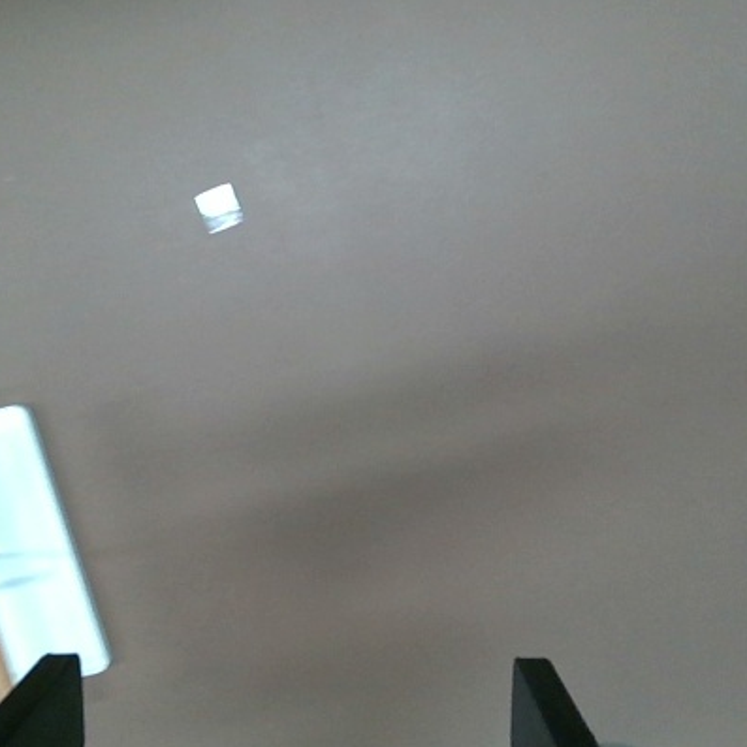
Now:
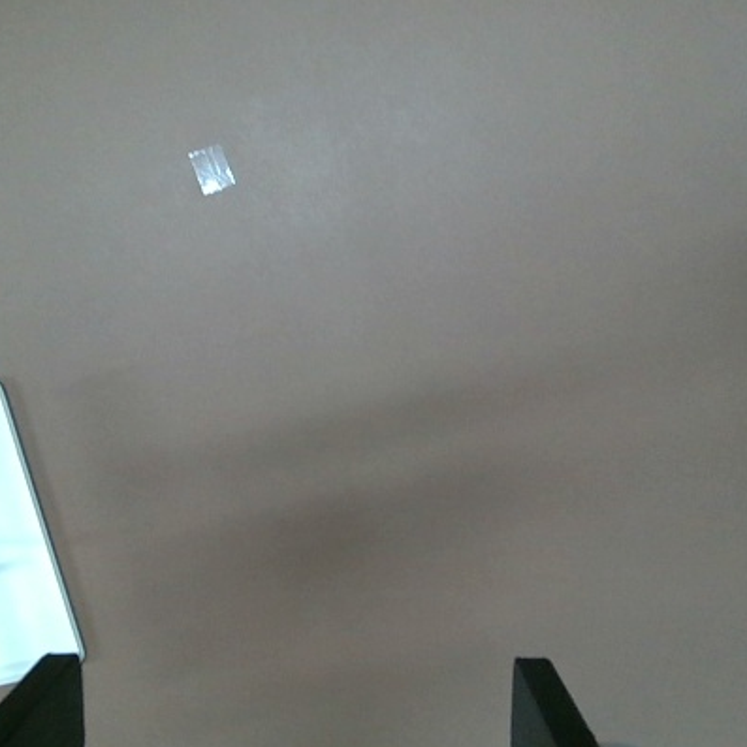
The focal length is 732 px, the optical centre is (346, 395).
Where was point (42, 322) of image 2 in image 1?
[64, 352]
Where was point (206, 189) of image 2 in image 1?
[214, 227]
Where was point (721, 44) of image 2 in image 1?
[707, 79]
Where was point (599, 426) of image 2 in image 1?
[591, 446]
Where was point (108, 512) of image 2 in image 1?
[128, 528]
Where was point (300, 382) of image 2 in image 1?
[305, 407]
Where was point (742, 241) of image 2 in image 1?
[729, 268]
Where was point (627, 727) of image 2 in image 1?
[627, 724]
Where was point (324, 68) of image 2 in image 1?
[323, 111]
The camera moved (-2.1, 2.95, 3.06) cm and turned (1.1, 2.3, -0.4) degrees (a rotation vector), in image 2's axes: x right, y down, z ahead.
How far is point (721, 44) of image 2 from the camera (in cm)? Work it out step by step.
Same point in image 1: (707, 79)
Lens distortion: small
With the camera's turn undone = (707, 79) rotated by (-1.1, -2.3, 0.4) degrees = (671, 104)
Parallax in y = 104 - 44 = 60 px
Pixels from centre = 104 - 395 = -291 px
Depth = (focal length × move down - pixels from centre × move ahead) / parallax = (732 × 2.95 - (-291) × 3.06) / 60 = (2159.4 - (-890.46)) / 60 = 3049.86 / 60 = 50.8 cm
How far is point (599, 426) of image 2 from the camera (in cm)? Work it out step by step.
Same point in image 1: (591, 446)
Lens distortion: small
With the camera's turn undone = (591, 446) rotated by (-1.1, -2.3, 0.4) degrees = (559, 461)
Parallax in x = 559 - 599 = -40 px
Pixels from centre = 559 - 346 = 213 px
Depth = (focal length × move right - pixels from centre × move ahead) / parallax = (732 × (-2.1) - 213 × 3.06) / (-40) = (-1537.2 - 651.78) / (-40) = -2188.98 / (-40) = 54.7 cm
